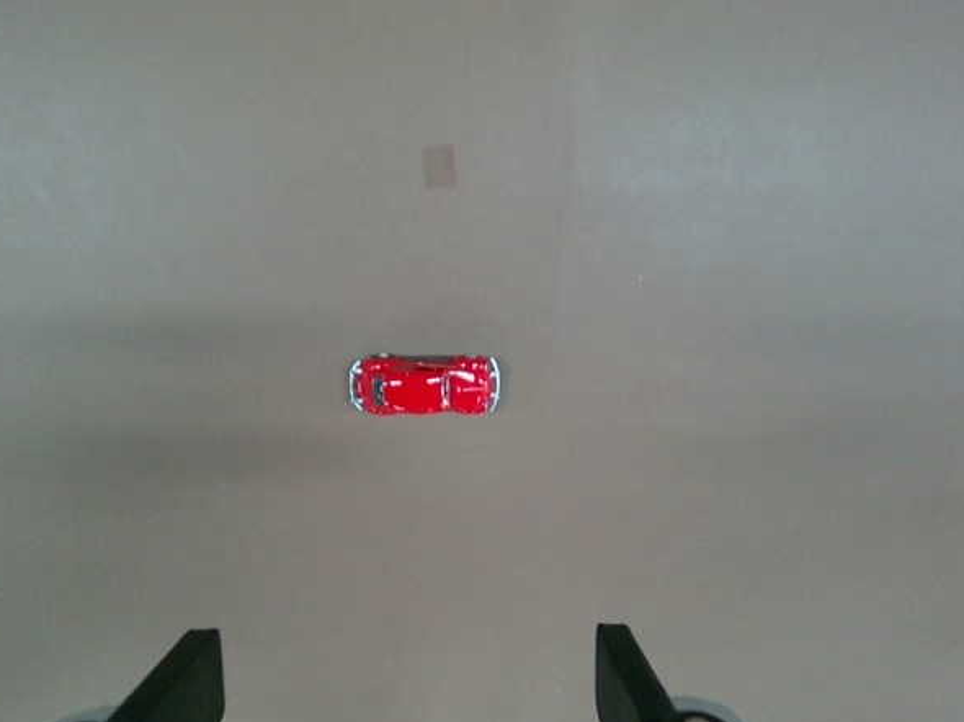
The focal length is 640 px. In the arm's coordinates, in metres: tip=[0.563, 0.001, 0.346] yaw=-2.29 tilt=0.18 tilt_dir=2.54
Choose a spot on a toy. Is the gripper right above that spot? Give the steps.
Toy: at (423, 386)
Where the gripper would land: (429, 364)
Offset right in the picture ~ -0.005 m
Offset up in the picture ~ -0.015 m
Picture right, in the arm's axes = (cos(yaw), sin(yaw)) = (cos(-2.29), sin(-2.29)) = (-0.659, -0.752)
Picture up, in the arm's axes = (-sin(yaw), cos(yaw)) = (0.752, -0.659)
Move = offset right * picture right + offset up * picture up = -0.005 * (-0.659, -0.752) + (-0.015) * (0.752, -0.659) = (-0.008, 0.014) m
Target = tip + move = (0.563, 0.001) + (-0.008, 0.014) = (0.555, 0.015) m
Distance to move = sqrt((-0.008)**2 + 0.014**2) = 0.016 m
Lined up (within 0.02 m)? 0.016 < 0.02, so yes
